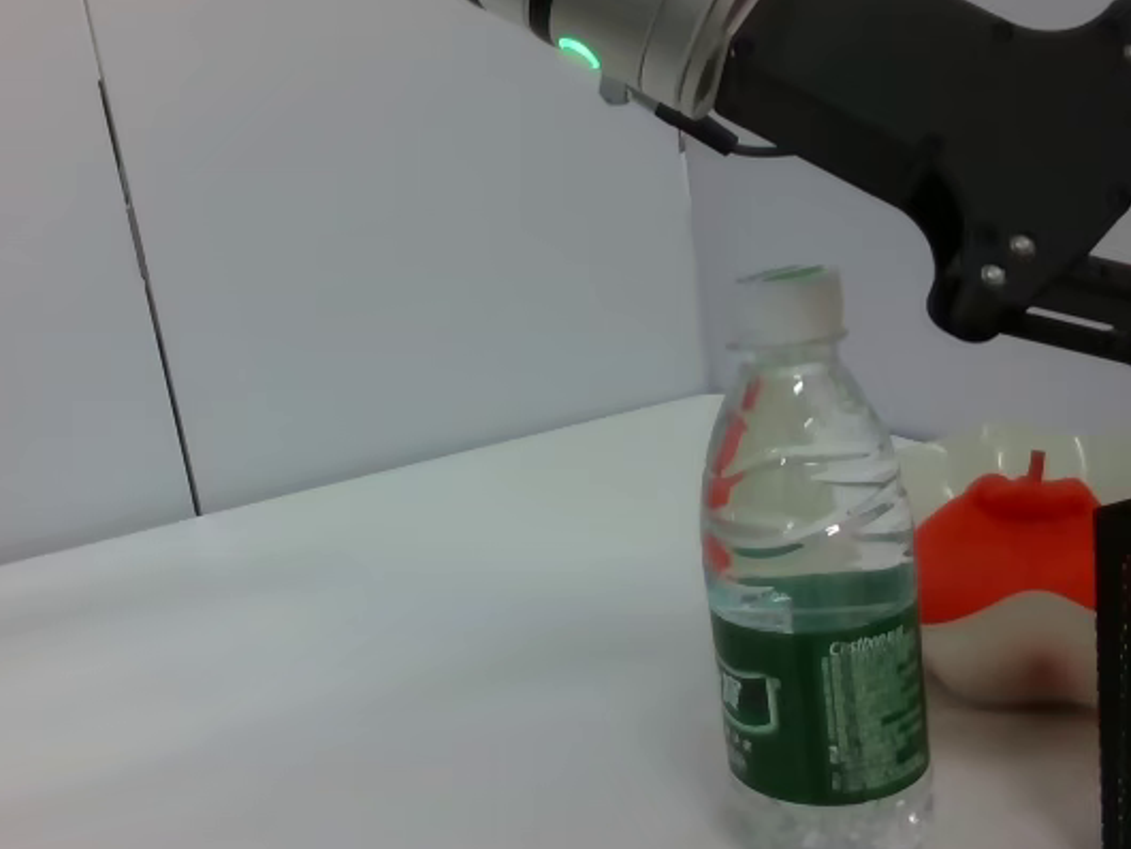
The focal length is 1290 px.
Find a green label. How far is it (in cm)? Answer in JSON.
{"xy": [824, 711], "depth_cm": 37.4}
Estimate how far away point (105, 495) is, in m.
0.877
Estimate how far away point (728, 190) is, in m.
0.920
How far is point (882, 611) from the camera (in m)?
0.367
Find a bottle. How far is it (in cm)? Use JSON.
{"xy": [809, 572], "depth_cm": 36.6}
